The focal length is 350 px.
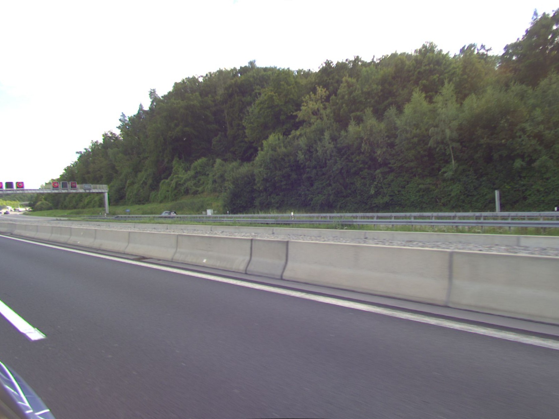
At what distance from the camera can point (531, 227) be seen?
18.2 m

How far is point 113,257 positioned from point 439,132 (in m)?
33.4

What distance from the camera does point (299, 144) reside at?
48502 mm

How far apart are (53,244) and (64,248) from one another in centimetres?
388

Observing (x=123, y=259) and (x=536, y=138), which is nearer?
(x=123, y=259)

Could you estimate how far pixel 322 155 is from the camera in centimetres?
4647

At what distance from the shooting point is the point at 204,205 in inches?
2772

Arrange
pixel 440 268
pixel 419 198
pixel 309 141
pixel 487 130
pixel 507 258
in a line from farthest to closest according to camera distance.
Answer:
pixel 309 141, pixel 419 198, pixel 487 130, pixel 440 268, pixel 507 258

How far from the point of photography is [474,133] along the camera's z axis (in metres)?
34.6

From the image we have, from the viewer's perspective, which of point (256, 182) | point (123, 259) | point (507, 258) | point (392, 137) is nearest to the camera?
point (507, 258)

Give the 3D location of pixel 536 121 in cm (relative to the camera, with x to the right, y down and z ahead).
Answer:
(2359, -783, 3125)

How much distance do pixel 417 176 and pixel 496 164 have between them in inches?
410

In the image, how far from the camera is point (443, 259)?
217 inches

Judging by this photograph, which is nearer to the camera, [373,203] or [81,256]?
[81,256]

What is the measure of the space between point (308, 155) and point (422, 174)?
15839 millimetres

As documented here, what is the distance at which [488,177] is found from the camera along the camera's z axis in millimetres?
34391

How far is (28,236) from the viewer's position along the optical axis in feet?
79.3

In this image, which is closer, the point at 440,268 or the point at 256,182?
the point at 440,268

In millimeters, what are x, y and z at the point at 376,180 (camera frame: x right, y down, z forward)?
(11523, -3314, 40970)

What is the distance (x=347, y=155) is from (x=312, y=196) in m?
7.25

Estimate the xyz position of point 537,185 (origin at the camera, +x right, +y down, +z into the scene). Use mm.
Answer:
(23888, -2143, 31531)

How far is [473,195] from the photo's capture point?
3539cm

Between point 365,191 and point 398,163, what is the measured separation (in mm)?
5222
